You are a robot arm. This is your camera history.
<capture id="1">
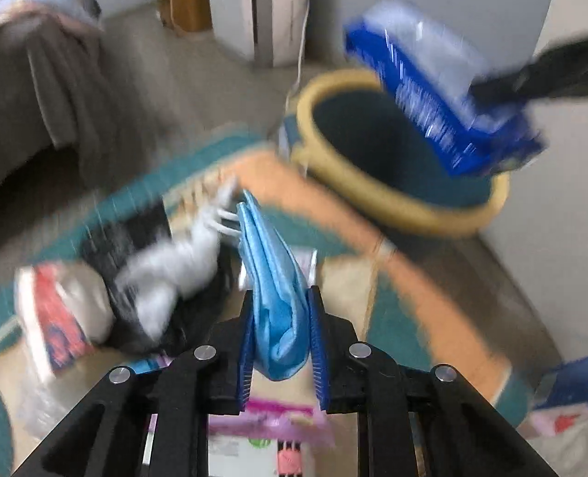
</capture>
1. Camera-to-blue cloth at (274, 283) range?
Approx. 110 mm
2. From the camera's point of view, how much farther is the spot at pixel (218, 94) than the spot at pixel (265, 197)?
Approx. 519 mm
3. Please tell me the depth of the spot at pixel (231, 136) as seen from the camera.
Approx. 304 mm
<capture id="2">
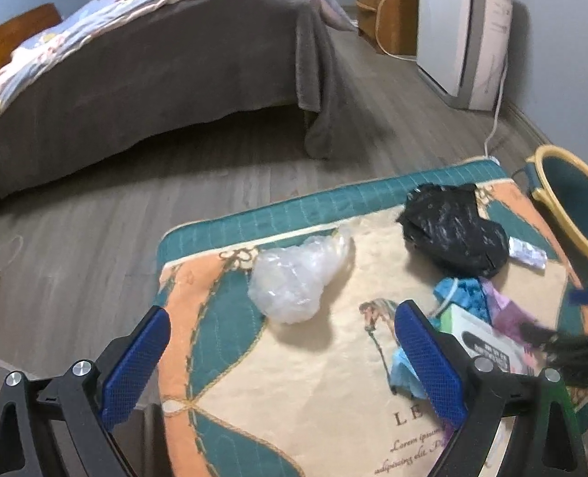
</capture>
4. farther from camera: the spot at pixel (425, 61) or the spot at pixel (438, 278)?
The spot at pixel (425, 61)
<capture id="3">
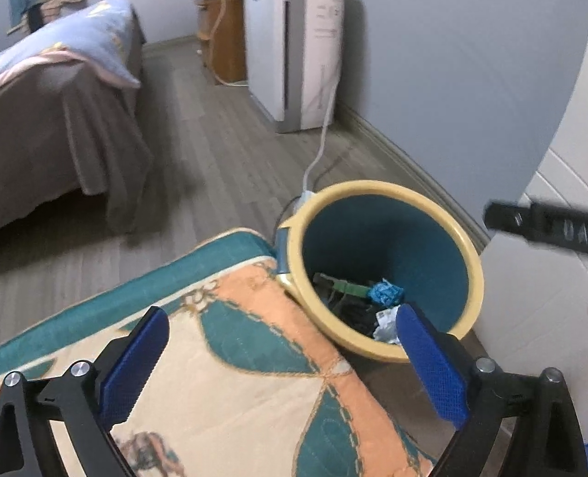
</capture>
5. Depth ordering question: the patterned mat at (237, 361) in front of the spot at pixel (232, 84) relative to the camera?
Yes
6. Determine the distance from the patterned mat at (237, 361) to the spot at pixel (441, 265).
Approx. 316 mm
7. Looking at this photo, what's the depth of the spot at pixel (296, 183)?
Approx. 808 mm
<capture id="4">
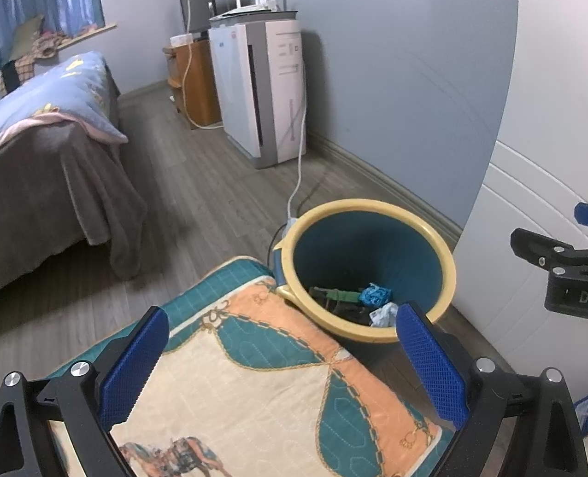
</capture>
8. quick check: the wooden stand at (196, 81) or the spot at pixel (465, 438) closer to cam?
The spot at pixel (465, 438)
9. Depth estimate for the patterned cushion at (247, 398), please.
Approx. 286 mm
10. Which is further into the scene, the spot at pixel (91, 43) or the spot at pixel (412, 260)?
The spot at pixel (91, 43)
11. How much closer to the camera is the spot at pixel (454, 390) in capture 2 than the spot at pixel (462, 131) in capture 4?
502 mm
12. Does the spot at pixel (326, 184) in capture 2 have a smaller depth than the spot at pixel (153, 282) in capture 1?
No
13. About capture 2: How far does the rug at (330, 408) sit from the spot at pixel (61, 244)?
Approx. 899 mm
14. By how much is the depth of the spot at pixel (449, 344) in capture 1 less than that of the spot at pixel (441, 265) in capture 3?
197 mm
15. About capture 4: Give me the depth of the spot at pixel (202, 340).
Approx. 337 mm
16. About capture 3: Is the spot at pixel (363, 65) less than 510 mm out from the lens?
No
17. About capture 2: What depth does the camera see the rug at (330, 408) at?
Approx. 216 mm
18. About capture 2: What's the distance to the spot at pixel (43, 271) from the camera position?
Approx. 619 mm
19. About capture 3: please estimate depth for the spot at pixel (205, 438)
Approx. 215 mm
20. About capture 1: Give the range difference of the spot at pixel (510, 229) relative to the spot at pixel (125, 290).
Approx. 270 mm
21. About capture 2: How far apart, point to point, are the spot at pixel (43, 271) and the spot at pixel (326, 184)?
Approx. 897 mm
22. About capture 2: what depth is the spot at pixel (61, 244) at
Approx. 673 mm
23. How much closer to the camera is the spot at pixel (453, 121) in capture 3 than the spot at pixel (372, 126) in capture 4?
244 mm
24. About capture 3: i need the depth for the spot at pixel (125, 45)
Approx. 699 mm
